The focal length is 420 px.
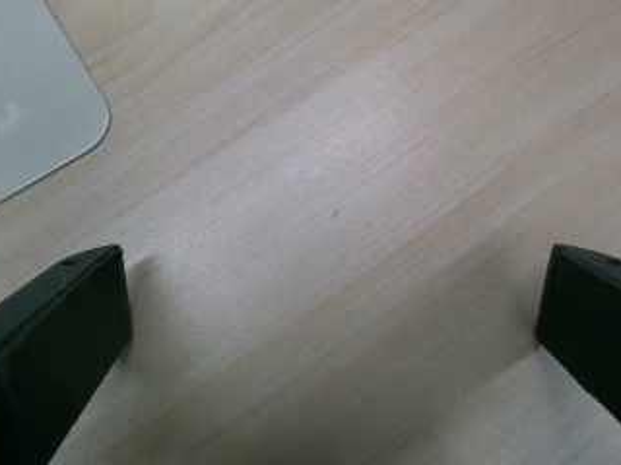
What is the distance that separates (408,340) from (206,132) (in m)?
0.072

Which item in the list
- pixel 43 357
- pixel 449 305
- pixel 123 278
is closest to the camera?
pixel 43 357

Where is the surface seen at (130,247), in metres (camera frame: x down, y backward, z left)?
(0.004, -0.101, 0.044)

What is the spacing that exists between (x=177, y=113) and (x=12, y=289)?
5.9 centimetres

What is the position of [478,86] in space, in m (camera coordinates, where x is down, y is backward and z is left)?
(-0.039, -0.114, -0.045)

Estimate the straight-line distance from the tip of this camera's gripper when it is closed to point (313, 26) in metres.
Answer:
0.064

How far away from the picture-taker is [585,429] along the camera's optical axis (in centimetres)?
9.8

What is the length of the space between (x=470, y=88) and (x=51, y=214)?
0.369 feet

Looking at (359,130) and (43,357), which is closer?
(43,357)

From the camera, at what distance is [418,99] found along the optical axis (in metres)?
0.112

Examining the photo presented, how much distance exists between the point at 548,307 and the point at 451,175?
0.039 meters

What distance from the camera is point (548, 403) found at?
0.324 feet

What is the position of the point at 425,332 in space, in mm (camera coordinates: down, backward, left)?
(24, -101, -27)

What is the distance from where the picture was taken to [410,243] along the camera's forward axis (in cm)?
10.5

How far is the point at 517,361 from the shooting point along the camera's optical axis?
3.96 inches

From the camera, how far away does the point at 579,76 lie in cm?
11.6

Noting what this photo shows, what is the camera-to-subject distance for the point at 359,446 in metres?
0.095

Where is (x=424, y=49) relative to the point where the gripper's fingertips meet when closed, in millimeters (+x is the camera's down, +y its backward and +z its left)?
(-57, -1, -26)

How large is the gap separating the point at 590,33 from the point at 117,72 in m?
0.129

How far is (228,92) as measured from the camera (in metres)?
0.110

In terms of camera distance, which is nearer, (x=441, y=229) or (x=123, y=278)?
(x=123, y=278)

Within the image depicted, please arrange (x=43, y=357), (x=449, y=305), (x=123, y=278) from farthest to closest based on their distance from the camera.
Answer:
(x=449, y=305) > (x=123, y=278) > (x=43, y=357)

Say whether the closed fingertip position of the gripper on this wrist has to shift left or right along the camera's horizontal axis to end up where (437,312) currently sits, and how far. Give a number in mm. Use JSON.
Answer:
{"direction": "right", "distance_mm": 26}

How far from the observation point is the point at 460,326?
101 millimetres

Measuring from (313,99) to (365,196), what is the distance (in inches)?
1.16

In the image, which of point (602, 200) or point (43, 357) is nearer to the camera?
point (43, 357)

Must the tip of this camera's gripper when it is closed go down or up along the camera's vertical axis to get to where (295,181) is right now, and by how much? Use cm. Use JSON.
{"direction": "up", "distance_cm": 2.1}
